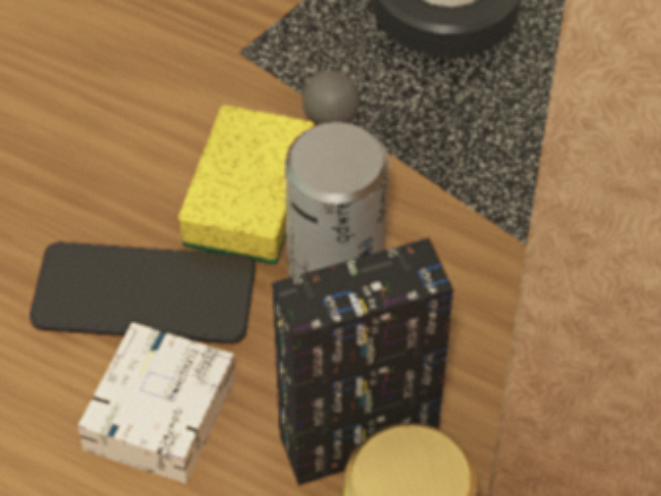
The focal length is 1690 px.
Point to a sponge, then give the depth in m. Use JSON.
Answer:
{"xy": [242, 187], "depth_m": 1.163}

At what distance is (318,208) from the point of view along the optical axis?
1058 millimetres

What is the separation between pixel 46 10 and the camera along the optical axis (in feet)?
4.286

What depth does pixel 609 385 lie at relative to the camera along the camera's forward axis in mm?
899

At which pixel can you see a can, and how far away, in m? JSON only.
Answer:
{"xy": [334, 197], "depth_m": 1.049}

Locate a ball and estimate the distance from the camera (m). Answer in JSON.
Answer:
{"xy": [330, 99], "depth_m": 1.205}

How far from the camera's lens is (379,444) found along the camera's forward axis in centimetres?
96.0

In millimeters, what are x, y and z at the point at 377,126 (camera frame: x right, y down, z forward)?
(35, -89, 1239)

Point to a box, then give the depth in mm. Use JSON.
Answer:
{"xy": [359, 353], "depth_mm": 965}

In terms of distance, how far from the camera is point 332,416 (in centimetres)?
101.2

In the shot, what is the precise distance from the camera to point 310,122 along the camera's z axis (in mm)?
1197

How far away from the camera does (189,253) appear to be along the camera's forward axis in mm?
1163

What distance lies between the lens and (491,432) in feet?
3.577

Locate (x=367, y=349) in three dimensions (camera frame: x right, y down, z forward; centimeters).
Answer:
(2.1, 5.8, 96.5)
